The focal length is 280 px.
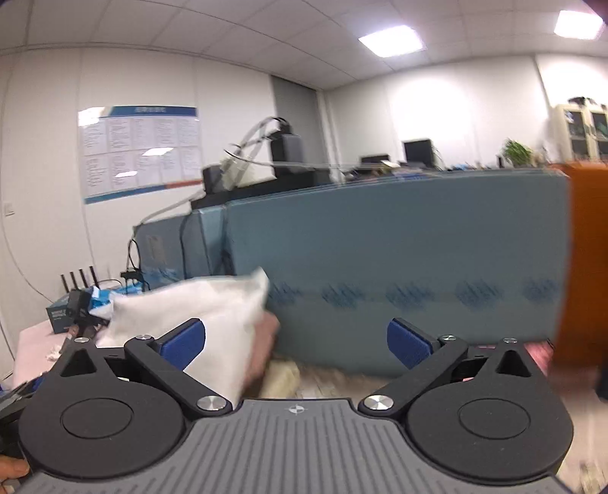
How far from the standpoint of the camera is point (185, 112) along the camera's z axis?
7.564ft

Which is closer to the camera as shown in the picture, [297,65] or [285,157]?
[285,157]

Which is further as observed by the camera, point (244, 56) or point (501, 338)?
point (244, 56)

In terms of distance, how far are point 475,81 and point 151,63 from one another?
368.4 cm

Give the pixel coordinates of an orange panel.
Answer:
(585, 265)

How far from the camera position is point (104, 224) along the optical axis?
1.832 metres

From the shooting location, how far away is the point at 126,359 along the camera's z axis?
0.073 m

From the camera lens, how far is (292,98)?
11.384ft

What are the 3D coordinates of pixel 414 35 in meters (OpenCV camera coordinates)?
(1.204, -2.255, 2.093)

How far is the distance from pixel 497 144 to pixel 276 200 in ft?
11.823

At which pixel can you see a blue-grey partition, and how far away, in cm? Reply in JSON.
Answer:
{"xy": [399, 273], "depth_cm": 32.7}

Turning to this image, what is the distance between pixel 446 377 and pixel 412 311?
28.2 cm

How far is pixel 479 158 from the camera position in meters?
2.850

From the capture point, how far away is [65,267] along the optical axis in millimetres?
1574

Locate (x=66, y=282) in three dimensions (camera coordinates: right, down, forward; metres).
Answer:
(-1.659, 0.207, 1.526)

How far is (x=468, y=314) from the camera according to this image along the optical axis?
29.2 centimetres

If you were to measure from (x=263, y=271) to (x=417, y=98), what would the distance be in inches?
147.73

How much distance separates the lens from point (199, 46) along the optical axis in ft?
6.805

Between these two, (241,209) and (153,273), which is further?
(153,273)
